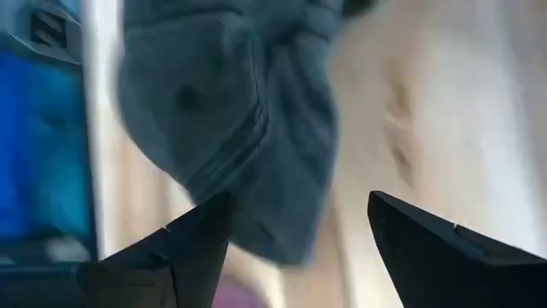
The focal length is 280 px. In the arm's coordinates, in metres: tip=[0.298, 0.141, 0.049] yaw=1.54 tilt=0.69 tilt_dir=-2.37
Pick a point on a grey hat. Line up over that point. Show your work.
Grey hat: at (231, 120)
Spot straight below the gripper: (346, 195)
Error right in the picture: about -0.033 m
Error up in the picture: about 0.036 m
Picture right, in the arm's axes = (cos(yaw), sin(yaw)) = (cos(1.54), sin(1.54)) = (0.031, 1.000)
Picture up, in the arm's axes = (-sin(yaw), cos(yaw)) = (-1.000, 0.031)
Move = error right * picture right + error up * picture up = -0.033 * (0.031, 1.000) + 0.036 * (-1.000, 0.031) = (-0.037, -0.032) m
Goal = tip + move = (0.298, 0.141) + (-0.037, -0.032) = (0.261, 0.109) m
Length of the move = sqrt((-0.037)^2 + (-0.032)^2) = 0.049 m
Lined up to begin with (within 0.02 m)? 0.049 >= 0.02, so no
